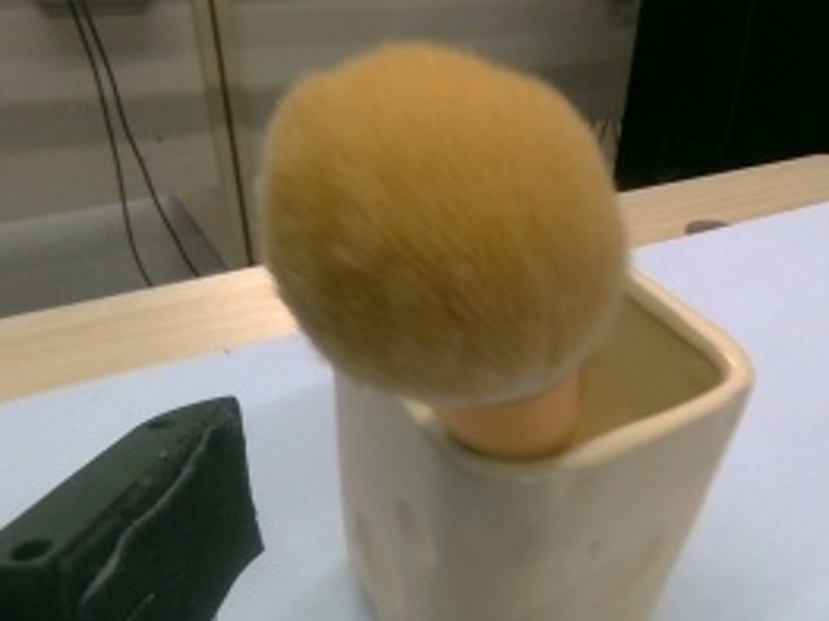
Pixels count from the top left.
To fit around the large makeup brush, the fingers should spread 4.3 cm.
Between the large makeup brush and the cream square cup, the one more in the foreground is the large makeup brush.
